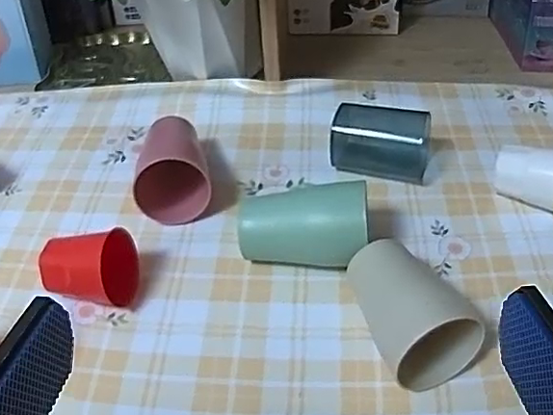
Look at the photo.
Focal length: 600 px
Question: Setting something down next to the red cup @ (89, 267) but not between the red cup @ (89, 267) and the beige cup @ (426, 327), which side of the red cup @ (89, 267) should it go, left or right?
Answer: left

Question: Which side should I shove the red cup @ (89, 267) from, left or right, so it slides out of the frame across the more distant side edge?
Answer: left

